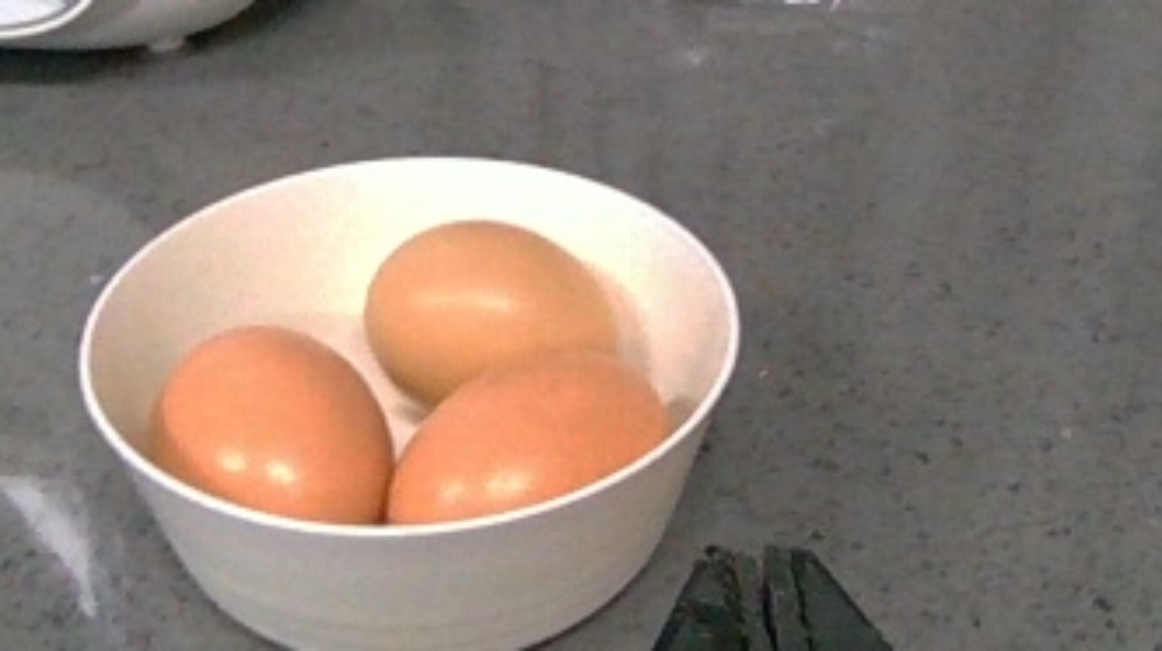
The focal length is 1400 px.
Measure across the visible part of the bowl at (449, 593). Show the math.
True span ≈ 10.8 cm
Edge pixels: (92, 413), (708, 413)
Apparent span = 708 - 92 = 616 px
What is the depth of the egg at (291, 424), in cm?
24.4
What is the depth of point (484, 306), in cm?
27.2
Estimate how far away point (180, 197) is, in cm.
38.7
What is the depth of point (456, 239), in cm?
28.2
